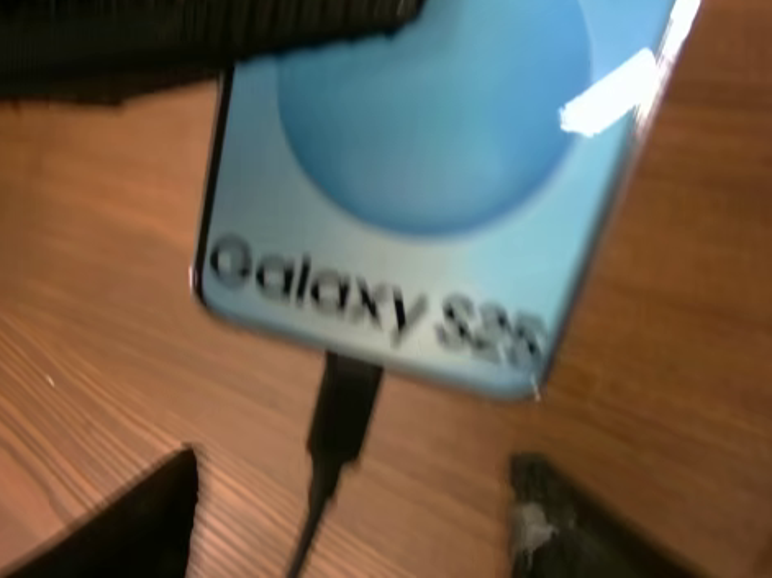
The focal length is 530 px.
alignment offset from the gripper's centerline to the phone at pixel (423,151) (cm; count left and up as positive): [-1.1, 5.3]
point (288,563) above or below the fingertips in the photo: below
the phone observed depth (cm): 9.2
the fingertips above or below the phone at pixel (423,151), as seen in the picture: below
